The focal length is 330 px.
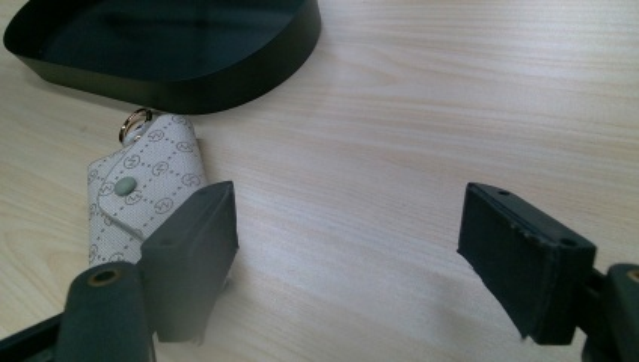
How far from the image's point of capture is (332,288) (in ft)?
0.458

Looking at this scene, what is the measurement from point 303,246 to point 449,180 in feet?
0.248

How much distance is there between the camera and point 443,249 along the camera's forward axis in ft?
0.454

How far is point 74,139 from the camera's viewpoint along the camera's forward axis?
0.762 feet

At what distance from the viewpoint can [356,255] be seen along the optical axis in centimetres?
14.5

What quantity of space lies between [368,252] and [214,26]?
22.7 cm

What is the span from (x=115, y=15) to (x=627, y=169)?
16.16 inches

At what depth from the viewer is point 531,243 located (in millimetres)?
68

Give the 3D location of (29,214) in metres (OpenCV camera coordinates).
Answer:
(-0.179, 0.021, 0.201)

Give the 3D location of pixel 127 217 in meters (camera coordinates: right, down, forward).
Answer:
(-0.086, 0.017, 0.146)

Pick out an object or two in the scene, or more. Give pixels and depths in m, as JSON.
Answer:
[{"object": "patterned key pouch", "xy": [139, 193], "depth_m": 0.155}]

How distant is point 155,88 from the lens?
0.203 metres

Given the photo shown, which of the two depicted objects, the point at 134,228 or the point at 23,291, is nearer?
the point at 134,228

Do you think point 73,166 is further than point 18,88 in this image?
No

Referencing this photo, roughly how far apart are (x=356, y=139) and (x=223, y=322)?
0.110 metres

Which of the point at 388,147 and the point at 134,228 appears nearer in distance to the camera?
the point at 134,228

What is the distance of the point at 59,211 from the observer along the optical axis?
0.647 ft

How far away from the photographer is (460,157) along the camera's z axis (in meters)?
0.160
